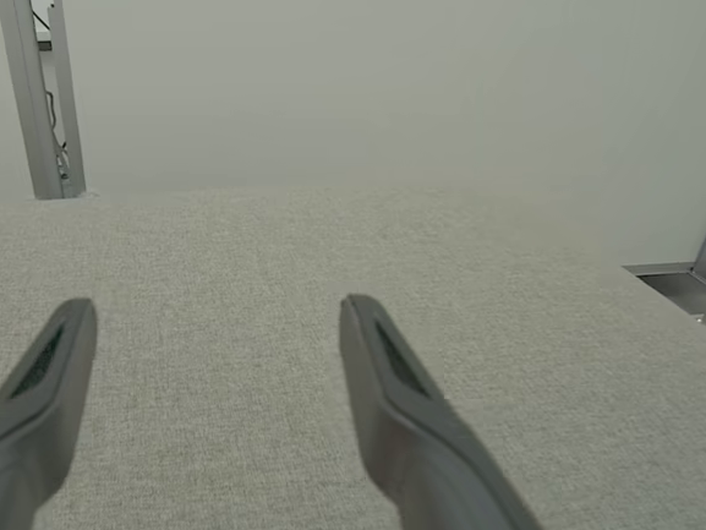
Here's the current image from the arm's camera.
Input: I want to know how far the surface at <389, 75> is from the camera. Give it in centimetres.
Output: 79.3 cm, roughly.
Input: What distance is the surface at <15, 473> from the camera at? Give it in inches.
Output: The surface at <15, 473> sits about 2.6 in away.
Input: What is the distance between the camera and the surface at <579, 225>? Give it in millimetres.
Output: Its depth is about 1002 mm.
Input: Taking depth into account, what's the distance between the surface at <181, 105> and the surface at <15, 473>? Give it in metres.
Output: About 0.716 m.
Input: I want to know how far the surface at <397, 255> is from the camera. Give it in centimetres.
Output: Depth: 40.3 cm.
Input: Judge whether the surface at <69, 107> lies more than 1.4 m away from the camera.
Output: no
